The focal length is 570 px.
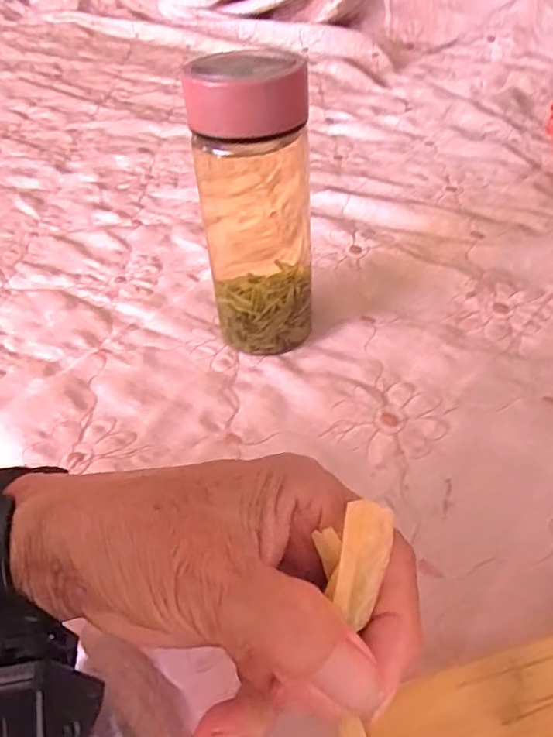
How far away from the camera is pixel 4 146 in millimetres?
713

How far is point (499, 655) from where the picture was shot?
0.767ft

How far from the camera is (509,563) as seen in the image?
284 millimetres

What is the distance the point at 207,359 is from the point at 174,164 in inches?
12.97

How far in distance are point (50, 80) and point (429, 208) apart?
27.04 inches

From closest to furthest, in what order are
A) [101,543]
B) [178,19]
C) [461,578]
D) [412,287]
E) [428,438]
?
1. [101,543]
2. [461,578]
3. [428,438]
4. [412,287]
5. [178,19]

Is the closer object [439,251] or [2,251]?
[439,251]

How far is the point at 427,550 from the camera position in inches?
11.51

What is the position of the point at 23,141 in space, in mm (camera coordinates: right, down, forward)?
(-325, -292, 727)

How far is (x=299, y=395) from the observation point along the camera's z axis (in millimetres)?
369

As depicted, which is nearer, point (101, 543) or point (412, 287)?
point (101, 543)

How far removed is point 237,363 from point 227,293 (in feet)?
0.165

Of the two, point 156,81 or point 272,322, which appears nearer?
point 272,322

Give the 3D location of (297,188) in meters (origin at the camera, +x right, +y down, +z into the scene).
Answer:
(0.013, -0.114, 0.358)

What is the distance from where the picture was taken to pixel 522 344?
15.65 inches

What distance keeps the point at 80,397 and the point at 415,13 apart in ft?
2.817

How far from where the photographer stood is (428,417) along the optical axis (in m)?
0.352

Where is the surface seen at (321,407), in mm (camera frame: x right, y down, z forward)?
(29, 25, 361)

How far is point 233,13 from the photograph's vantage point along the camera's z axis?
1033mm

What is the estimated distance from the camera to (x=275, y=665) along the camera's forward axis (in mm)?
144

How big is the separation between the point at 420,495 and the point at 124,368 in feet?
0.721

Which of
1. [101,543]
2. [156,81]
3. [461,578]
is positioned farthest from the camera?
[156,81]

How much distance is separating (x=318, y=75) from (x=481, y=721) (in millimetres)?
821
